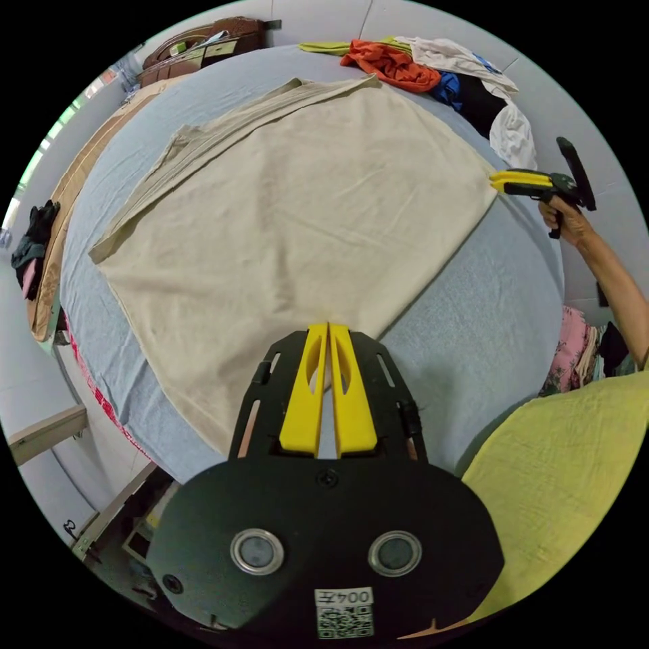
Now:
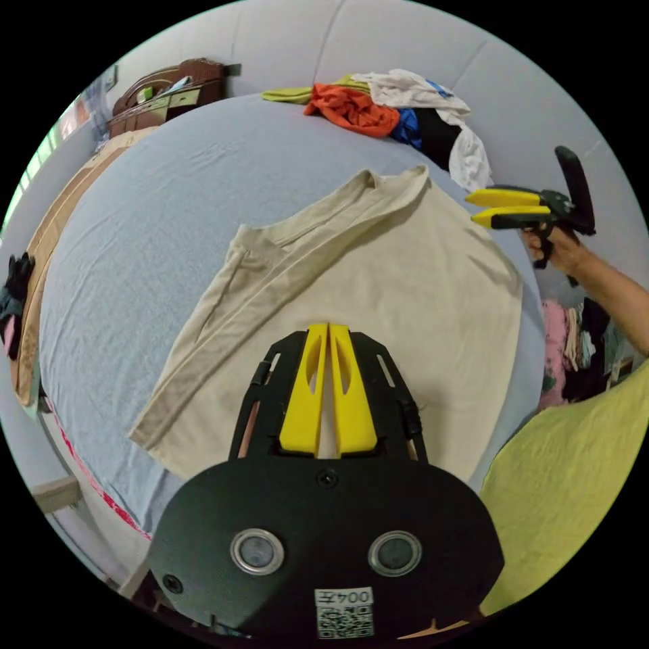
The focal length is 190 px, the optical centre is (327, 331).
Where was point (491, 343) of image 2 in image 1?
[495, 310]
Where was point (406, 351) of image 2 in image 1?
[390, 280]
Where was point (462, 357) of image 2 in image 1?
[455, 308]
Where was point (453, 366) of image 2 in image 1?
[443, 313]
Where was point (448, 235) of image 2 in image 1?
[468, 190]
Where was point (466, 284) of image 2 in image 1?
[477, 240]
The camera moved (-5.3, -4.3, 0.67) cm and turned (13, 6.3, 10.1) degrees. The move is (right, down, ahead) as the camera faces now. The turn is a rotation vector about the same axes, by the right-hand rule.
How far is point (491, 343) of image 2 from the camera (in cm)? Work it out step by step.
Same point in image 1: (495, 310)
Lens distortion: too large to triangulate
Depth: about 25.9 cm
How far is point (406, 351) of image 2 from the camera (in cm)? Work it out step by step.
Same point in image 1: (390, 280)
Lens distortion: small
Without the rotation = (390, 280) rotated by (-13, -6.3, -10.1) degrees = (360, 317)
Disparity in x = 360 - 406 = -46 px
Pixels from centre = 360 - 327 = 33 px
Depth = (focal length * move right - pixels from centre * move ahead) / disparity = (190 * (-5.3) - 33 * 0.67) / (-46) = (-1007 - 22.11) / (-46) = -1029.11 / (-46) = 22.4 cm
